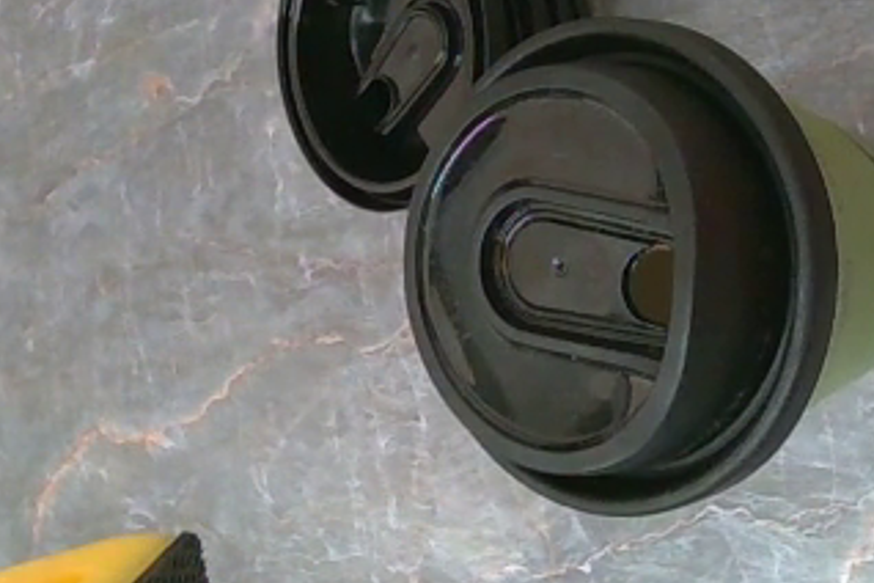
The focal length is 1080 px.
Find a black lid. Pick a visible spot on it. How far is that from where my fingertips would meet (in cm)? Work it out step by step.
Where the fingertips would meet: at (576, 582), depth ≈ 9.3 cm
Black lid: at (625, 235), depth ≈ 18.2 cm
Ahead = object depth − fingertip depth = 18.2 − 9.3 = 8.9 cm
Right of the fingertips ≈ 0.9 cm
Down from the fingertips ≈ -2.6 cm
Straight-line distance = √(ahead² + right² + down²) = √(8.9² + 0.9² + (-2.6)²) = 9.3 cm
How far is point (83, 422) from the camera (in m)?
0.483
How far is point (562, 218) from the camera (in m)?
0.190
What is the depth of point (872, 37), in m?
0.281
